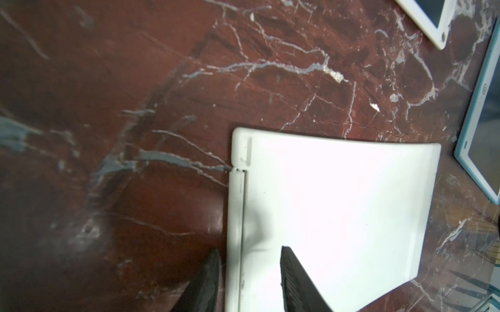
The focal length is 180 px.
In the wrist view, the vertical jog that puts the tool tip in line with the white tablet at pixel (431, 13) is 12.2cm up.
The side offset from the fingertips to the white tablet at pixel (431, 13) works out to 15.8cm right.
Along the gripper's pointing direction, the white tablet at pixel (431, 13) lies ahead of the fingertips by 12.5cm.
